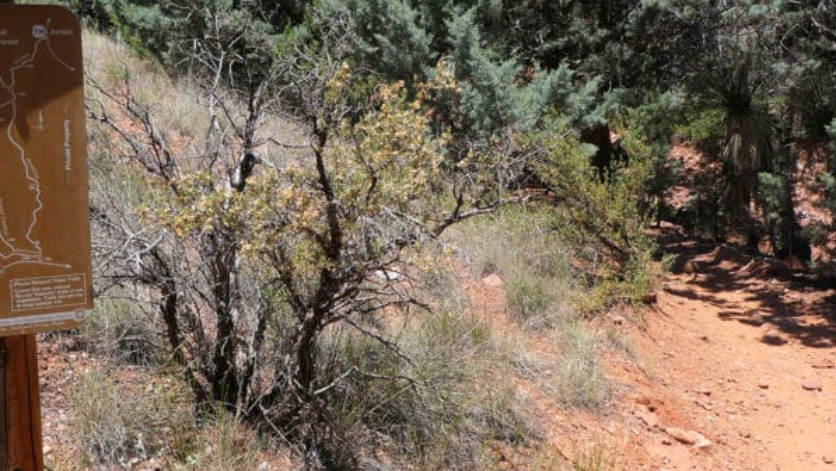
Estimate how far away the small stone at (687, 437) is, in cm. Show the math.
Opposite edges: (664, 432), (711, 442)
Real size ≈ 29.5 cm
Size in the image = √((711 - 664)² + (442 - 432)²) = 48 px
Focal length ≈ 900 px
Distance from the camera = focal length · real size / size in the image = 900 · 29.5 / 48 = 553.1 cm
